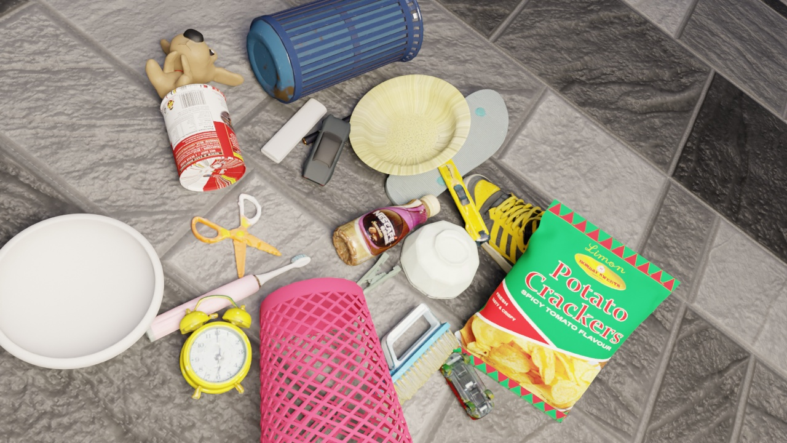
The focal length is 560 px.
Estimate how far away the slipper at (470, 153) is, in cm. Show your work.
Edge pixels: (500, 95), (394, 204)
True size across the view ≈ 24.6 cm
Size in pixels = √((500 − 394)² + (204 − 95)²) = 152 px
Distance from the camera = focal length × true size / size in pixels = 560 × 24.6 / 152 = 90.6 cm
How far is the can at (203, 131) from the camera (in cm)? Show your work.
Edge pixels: (188, 84), (216, 189)
True size across the view ≈ 14.6 cm
Size in pixels = √((216 − 188)² + (189 − 84)²) = 109 px
Distance from the camera = focal length × true size / size in pixels = 560 × 14.6 / 109 = 75.0 cm
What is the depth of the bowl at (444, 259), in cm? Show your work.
Edge pixels: (399, 259), (479, 259)
True size across the view ≈ 11.5 cm
Size in pixels = 479 − 399 = 80 px
Distance from the camera = focal length × true size / size in pixels = 560 × 11.5 / 80 = 80.5 cm
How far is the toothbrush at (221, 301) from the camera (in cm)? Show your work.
Edge pixels: (145, 333), (309, 257)
True size across the view ≈ 22.8 cm
Size in pixels = √((309 − 145)² + (333 − 257)²) = 181 px
Distance from the camera = focal length × true size / size in pixels = 560 × 22.8 / 181 = 70.5 cm
